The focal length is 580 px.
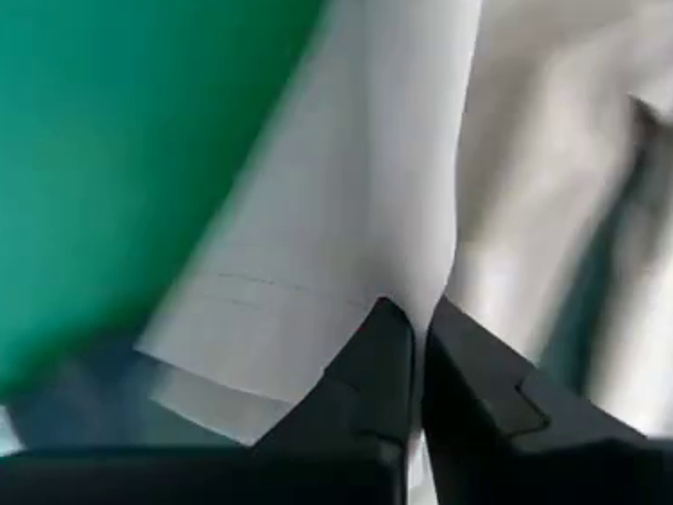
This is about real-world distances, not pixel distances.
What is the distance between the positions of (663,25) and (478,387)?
0.316 meters

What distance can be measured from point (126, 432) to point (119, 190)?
0.135 metres

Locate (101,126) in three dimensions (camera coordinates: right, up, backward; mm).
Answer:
(-108, 58, -265)

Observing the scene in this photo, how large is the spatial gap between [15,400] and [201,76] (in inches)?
7.50

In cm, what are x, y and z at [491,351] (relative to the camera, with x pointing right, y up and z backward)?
(2.1, -1.3, -7.9)

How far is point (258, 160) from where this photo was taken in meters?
0.292

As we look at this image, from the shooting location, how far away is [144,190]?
28.2 centimetres

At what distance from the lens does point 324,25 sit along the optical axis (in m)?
0.278

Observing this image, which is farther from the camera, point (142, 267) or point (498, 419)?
point (142, 267)

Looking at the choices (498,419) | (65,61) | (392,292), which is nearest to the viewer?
(498,419)

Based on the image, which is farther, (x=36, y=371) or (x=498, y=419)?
(x=36, y=371)

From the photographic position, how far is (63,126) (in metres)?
0.261

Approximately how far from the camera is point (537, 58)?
297mm

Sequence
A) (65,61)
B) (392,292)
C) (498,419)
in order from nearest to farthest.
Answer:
(498,419)
(392,292)
(65,61)

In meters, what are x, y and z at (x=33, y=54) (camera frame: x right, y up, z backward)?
(-0.130, 0.085, -0.246)

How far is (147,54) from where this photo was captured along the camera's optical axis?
0.259m

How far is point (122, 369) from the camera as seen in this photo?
31.0 cm

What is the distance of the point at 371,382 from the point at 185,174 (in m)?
0.234

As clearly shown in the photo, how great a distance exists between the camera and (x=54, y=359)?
298 millimetres

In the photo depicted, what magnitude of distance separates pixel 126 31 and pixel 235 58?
0.161 feet

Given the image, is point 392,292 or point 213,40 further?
point 213,40

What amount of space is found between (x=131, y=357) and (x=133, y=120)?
125 mm

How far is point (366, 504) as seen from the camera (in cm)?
3.4
